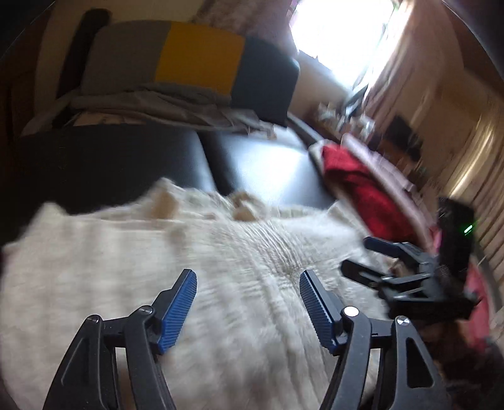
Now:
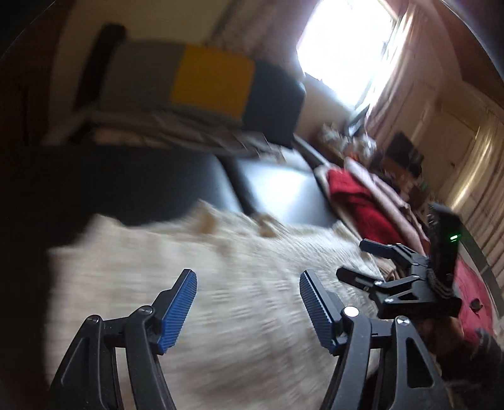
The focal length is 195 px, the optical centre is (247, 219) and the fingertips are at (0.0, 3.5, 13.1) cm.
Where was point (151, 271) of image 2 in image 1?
[87, 267]
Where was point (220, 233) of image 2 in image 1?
[179, 216]
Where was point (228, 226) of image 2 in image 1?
[192, 208]
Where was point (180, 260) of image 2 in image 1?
[122, 253]
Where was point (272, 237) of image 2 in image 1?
[249, 220]
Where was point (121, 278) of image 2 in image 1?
[55, 276]
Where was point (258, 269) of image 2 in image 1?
[223, 265]
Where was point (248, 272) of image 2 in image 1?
[208, 269]
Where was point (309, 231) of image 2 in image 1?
[299, 213]
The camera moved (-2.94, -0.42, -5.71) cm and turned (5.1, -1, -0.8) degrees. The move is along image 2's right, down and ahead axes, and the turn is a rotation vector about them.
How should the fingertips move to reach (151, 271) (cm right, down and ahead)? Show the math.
In image 1: (87, 267)
Lens distortion: too large to triangulate
Estimated depth ≈ 16.5 cm
Right of the camera ≈ -9.2 cm
Down from the camera ≈ 5.0 cm
Offset = (right, down, depth) − fingertips = (-9.2, 5.0, 16.5) − (0.0, 3.5, 13.1) = (-9.2, 1.5, 3.4) cm
Is that point where the fingertips would close? no
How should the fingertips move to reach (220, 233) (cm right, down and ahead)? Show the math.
In image 1: (179, 216)
Lens distortion: small
Without the rotation = (179, 216) rotated by (-5.1, 1, 0.8) degrees = (183, 232)
Disparity in x = 183 − 220 = -37 px
Pixels from centre = 183 − 247 = -64 px
Depth = (focal length × move right − pixels from centre × move ahead) / disparity = (195 × (-2.94) − (-64) × (-5.71)) / (-37) = (-573.3 − 365.44) / (-37) = -938.74 / (-37) = 25.4 cm
Right of the camera = (x − centre x) × depth / focal length = (220 − 247) × 25.4 / 195 = -3.5 cm
Down from the camera = (y − centre y) × depth / focal length = (233 − 219) × 25.4 / 195 = 1.8 cm
Offset = (right, down, depth) − fingertips = (-3.5, 1.8, 25.4) − (0.0, 3.5, 13.1) = (-3.5, -1.7, 12.3) cm
Is that point where the fingertips would close? no
